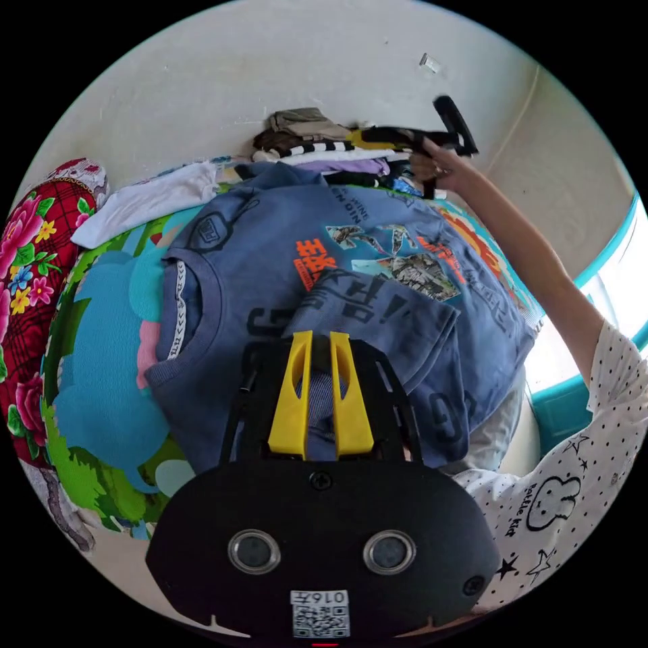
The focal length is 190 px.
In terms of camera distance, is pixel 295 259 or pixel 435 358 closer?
pixel 435 358

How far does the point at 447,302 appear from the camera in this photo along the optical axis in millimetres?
286

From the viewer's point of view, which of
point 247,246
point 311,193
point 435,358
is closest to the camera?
point 435,358

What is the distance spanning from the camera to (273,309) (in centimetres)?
22.4

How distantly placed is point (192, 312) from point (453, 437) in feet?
1.136

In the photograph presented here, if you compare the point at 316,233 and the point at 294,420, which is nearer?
the point at 294,420

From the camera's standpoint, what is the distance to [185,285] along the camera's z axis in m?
0.205

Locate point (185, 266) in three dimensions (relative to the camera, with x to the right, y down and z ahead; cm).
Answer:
(-19.8, -9.0, 21.5)

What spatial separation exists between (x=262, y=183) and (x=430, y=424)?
47.8 centimetres

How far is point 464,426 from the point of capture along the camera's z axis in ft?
0.578

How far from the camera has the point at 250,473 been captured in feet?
0.149

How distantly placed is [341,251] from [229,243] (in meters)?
0.181

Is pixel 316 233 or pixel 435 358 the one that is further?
pixel 316 233

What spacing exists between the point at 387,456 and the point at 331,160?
635 millimetres

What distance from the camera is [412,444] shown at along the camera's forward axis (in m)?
0.060

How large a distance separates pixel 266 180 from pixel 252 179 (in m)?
0.029

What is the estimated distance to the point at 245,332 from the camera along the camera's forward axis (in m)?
0.203

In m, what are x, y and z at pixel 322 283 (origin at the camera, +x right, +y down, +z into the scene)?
(-0.005, -0.062, 0.240)

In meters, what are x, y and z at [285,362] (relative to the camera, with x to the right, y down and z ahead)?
(-0.021, 0.016, 0.096)

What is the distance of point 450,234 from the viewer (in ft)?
1.346

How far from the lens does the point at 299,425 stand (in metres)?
0.067

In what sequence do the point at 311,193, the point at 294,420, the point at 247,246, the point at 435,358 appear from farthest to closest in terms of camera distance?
the point at 311,193, the point at 247,246, the point at 435,358, the point at 294,420

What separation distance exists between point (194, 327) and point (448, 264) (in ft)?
1.473
